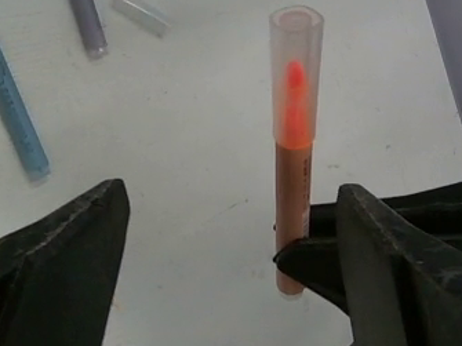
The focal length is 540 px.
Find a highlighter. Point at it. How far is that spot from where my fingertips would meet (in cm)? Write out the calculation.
Where the fingertips would meet: at (229, 194), depth ≈ 14.9 cm
Highlighter: at (297, 25), depth ≈ 13.2 cm
Forward = object depth - fingertip depth = 13.2 - 14.9 = -1.7 cm
Right of the fingertips ≈ 1.7 cm
Down from the fingertips ≈ -4.3 cm
Distance = √(forward² + right² + down²) = √((-1.7)² + 1.7² + (-4.3)²) = 4.9 cm
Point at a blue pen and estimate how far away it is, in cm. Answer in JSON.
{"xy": [15, 117], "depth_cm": 28.4}
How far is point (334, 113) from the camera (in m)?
0.471
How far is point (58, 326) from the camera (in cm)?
9.5
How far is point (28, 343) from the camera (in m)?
0.083
